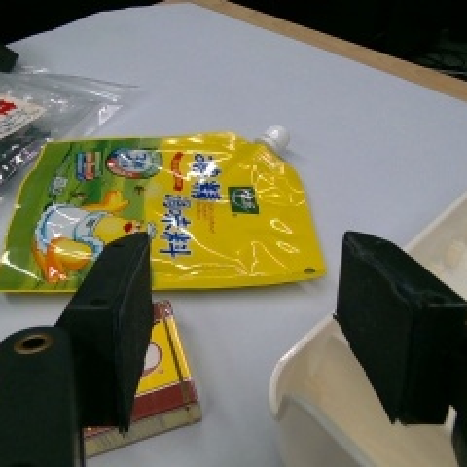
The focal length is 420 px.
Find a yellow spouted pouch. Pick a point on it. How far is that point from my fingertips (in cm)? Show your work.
Where the fingertips would meet: at (242, 266), depth ≈ 11.2 cm
Yellow spouted pouch: at (203, 189), depth ≈ 30.8 cm
Ahead = object depth − fingertip depth = 30.8 − 11.2 = 19.6 cm
Right of the fingertips ≈ -1.3 cm
Down from the fingertips ≈ -4.1 cm
Total distance = √(ahead² + right² + down²) = √(19.6² + (-1.3)² + (-4.1)²) = 20.1 cm
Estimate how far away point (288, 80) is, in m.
0.429
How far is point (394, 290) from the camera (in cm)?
7.6
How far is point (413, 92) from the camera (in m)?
0.399
